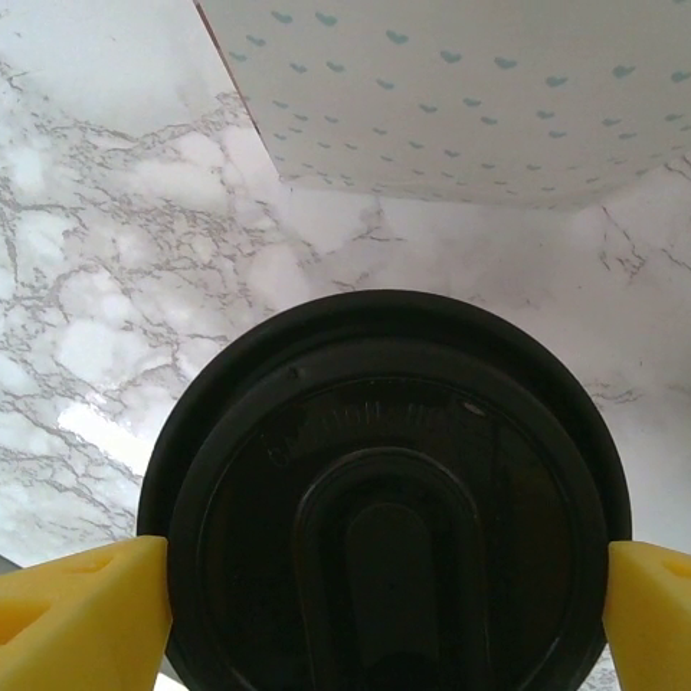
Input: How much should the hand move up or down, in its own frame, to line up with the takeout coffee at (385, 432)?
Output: Up by 21 millimeters.
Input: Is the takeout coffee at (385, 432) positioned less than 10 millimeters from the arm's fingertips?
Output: No.
